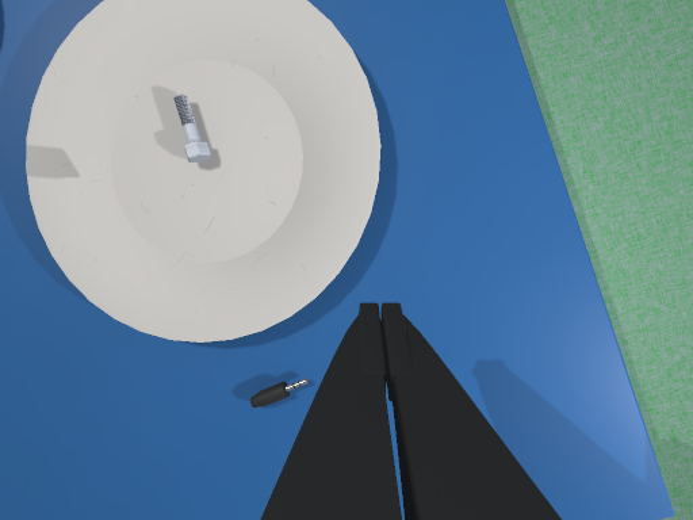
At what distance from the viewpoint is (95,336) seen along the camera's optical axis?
0.776ft

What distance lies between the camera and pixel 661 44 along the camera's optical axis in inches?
36.67

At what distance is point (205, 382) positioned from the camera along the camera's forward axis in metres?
0.229

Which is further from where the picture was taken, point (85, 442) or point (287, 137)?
point (85, 442)

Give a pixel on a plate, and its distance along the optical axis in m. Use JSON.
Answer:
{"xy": [221, 210], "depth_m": 0.221}

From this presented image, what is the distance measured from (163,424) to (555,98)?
44.03 inches

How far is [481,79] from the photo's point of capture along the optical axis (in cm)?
20.7

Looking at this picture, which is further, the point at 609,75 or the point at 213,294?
the point at 609,75

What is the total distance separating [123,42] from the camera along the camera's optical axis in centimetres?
21.7

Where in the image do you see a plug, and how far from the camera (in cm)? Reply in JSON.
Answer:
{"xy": [275, 393], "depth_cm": 21.5}

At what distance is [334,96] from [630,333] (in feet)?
3.598

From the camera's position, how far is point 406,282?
8.44 inches

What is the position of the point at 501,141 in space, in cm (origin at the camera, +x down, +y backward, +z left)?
(-6.7, -20.7, -8.7)

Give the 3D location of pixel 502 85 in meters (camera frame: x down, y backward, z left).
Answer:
(-0.098, -0.206, -0.088)

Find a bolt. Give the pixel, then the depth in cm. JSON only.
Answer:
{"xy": [191, 130], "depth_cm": 21.2}

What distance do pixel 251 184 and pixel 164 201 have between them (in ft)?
0.183

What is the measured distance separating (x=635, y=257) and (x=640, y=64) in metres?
0.494

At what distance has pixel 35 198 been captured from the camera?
0.221 metres

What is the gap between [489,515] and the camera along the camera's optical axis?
0.194 feet

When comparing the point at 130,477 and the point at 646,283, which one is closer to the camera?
the point at 130,477
